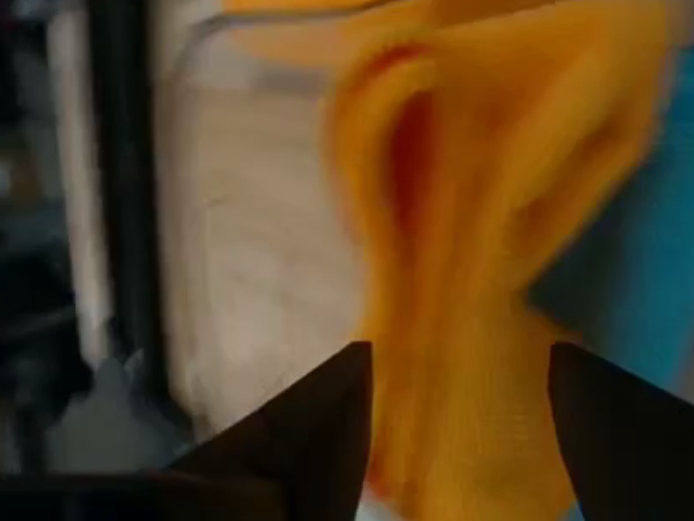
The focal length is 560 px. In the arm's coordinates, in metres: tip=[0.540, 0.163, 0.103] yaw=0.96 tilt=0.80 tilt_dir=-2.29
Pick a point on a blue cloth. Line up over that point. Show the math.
Blue cloth: pixel (676, 218)
Going straight down, the gripper lands at: (492, 361)
Offset right in the picture ≈ 0.005 m
Offset up in the picture ≈ 0.021 m
Picture right, in the arm's axes = (cos(yaw), sin(yaw)) = (cos(0.96), sin(0.96)) = (0.574, 0.819)
Picture up, in the arm's axes = (-sin(yaw), cos(yaw)) = (-0.819, 0.574)
Move = offset right · picture right + offset up · picture up = 0.005 · (0.574, 0.819) + 0.021 · (-0.819, 0.574) = (-0.014, 0.016) m
New position = tip + move = (0.540, 0.163) + (-0.014, 0.016) = (0.526, 0.179) m
Length of the move = √((-0.014)² + 0.016²) = 0.021 m
Lined up to begin with (within 0.02 m)? 0.021 ≥ 0.02, so no
